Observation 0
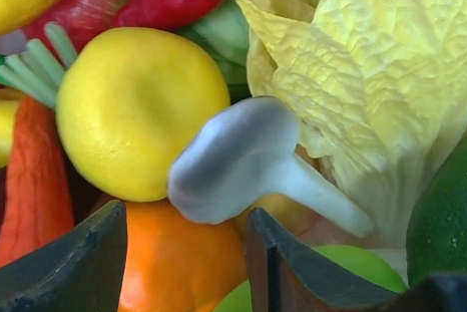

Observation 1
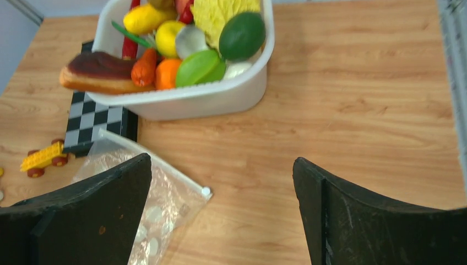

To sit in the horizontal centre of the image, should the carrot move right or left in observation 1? right
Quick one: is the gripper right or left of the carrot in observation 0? right
